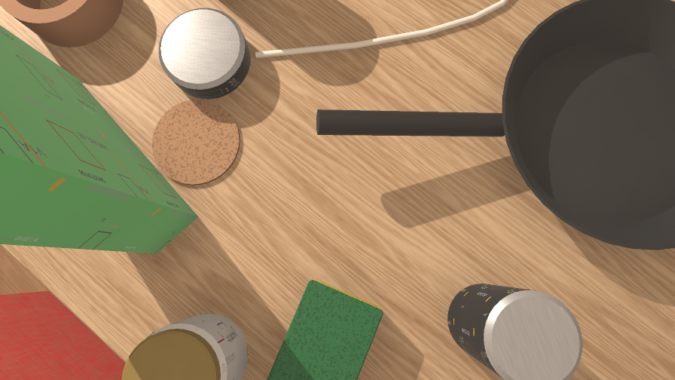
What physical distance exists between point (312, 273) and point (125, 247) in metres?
0.17

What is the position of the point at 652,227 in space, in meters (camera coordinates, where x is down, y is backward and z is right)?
(0.034, -0.414, 0.290)

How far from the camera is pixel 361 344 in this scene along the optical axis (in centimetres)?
38.5

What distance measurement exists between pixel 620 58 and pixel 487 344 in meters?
0.34

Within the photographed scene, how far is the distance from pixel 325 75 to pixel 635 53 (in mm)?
315

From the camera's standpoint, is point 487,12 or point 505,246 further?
point 487,12

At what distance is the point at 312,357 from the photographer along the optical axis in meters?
0.39

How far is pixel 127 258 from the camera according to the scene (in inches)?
17.24

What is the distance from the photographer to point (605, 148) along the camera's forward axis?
44.1 cm

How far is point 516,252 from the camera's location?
0.43 metres

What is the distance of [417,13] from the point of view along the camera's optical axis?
1.553 feet

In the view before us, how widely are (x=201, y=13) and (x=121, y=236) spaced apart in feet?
0.76

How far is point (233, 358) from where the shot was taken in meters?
0.37

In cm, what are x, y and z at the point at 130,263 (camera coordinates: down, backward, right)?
(7.1, -43.7, -20.1)

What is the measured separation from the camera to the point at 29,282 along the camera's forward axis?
4.374 ft

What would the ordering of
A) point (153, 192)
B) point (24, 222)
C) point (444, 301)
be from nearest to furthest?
point (24, 222), point (153, 192), point (444, 301)

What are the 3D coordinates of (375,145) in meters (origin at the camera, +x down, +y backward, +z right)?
(-0.045, -0.451, 0.038)

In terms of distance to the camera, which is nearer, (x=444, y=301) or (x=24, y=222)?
(x=24, y=222)

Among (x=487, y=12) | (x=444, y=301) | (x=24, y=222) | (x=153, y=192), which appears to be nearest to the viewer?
(x=24, y=222)

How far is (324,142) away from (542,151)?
21.4 centimetres

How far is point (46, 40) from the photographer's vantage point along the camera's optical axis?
0.47 m

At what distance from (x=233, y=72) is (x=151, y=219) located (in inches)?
6.39
